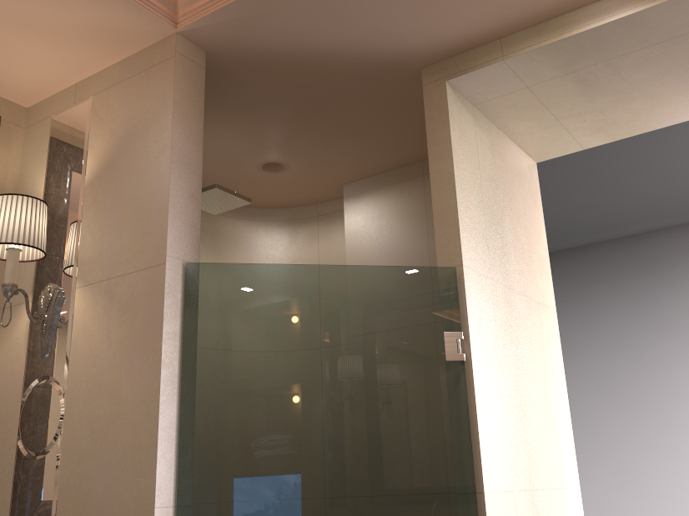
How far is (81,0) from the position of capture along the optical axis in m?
2.04

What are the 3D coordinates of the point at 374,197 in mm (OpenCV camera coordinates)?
(133, -266, 3218)

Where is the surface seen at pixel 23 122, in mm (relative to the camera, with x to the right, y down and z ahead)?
(-1111, -469, 2567)

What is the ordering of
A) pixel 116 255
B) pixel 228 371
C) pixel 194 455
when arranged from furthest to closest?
pixel 228 371
pixel 194 455
pixel 116 255

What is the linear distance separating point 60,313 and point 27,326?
168 mm

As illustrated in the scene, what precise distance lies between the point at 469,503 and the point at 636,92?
324cm

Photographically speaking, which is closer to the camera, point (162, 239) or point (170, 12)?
point (162, 239)

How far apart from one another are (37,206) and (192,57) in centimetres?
63

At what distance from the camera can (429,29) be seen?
2.22 m

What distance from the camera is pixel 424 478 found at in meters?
5.27

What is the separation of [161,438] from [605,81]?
1745mm

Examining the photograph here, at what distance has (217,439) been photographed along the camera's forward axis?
5.15 meters

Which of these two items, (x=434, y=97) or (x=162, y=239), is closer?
(x=162, y=239)

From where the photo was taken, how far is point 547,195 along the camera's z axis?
395 centimetres

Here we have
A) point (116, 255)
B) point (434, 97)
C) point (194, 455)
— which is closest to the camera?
point (116, 255)

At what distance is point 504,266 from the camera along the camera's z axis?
2449mm

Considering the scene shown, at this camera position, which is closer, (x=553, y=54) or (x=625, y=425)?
(x=553, y=54)

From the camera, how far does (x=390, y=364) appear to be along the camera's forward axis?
5620 millimetres

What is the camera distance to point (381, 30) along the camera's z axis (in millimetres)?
2217

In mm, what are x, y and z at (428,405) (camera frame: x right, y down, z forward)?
(621, 1091, 5504)

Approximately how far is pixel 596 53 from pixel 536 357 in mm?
1013

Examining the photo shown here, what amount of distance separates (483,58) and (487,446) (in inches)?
46.1

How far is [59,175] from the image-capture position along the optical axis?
7.75 feet
